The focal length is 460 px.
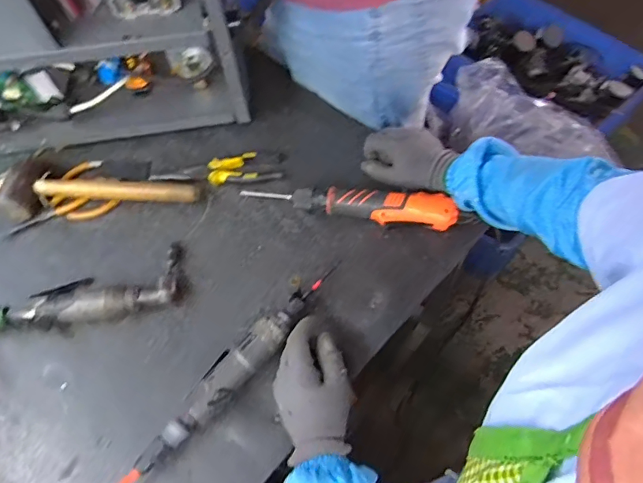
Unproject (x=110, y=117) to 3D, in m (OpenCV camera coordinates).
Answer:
(-0.352, -0.207, 0.772)

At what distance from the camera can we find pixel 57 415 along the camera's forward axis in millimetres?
556

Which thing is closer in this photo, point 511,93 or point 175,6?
point 175,6

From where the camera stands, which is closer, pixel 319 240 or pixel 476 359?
pixel 319 240

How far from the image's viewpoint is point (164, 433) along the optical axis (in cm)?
50.4

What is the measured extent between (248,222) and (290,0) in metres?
0.309

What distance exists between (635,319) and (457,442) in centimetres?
100.2

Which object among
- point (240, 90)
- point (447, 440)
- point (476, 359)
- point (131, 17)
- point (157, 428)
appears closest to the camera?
point (157, 428)

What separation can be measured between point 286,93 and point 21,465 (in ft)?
2.098

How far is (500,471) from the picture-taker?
12.75 inches

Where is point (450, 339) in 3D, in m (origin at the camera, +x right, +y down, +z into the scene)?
(0.377, 0.286, 1.352)

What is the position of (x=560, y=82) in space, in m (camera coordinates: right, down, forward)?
(0.793, -0.527, 1.532)

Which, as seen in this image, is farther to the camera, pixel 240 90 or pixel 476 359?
pixel 476 359

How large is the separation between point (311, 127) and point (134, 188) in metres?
0.288

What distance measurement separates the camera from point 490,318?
1376 millimetres

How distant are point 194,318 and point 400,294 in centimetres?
27.2

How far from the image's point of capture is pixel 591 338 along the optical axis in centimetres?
32.1

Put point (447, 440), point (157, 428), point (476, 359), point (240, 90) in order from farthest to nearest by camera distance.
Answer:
1. point (476, 359)
2. point (447, 440)
3. point (240, 90)
4. point (157, 428)

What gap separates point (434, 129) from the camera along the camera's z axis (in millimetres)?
1372

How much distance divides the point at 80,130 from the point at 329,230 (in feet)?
1.491

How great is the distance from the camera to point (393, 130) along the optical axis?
0.692 meters

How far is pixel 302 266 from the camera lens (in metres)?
0.631

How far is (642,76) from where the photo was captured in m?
1.389
